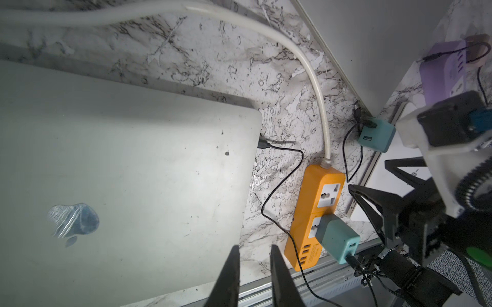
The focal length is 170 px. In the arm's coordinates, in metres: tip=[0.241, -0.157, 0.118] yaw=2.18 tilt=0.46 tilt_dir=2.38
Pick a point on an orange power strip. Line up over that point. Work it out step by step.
Orange power strip: pixel (323, 181)
Going straight down, the gripper lands at: (210, 177)
Error right in the image ≈ 0.138 m
Error up in the image ≈ -0.029 m
Image right, in the arm's axes = (cos(yaw), sin(yaw)) = (cos(2.18), sin(2.18)) = (-0.572, 0.820)
Image up, in the arm's axes = (-sin(yaw), cos(yaw)) = (-0.820, -0.572)
Move = error right · image right + error up · image up = 0.138 · (-0.572, 0.820) + (-0.029) · (-0.820, -0.572) = (-0.055, 0.130) m
New position = tip + move = (0.241, -0.157) + (-0.055, 0.130) = (0.186, -0.027) m
Distance to move = √((-0.055)² + 0.130²) = 0.141 m
Lined up to begin with (within 0.02 m)? 0.141 ≥ 0.02, so no
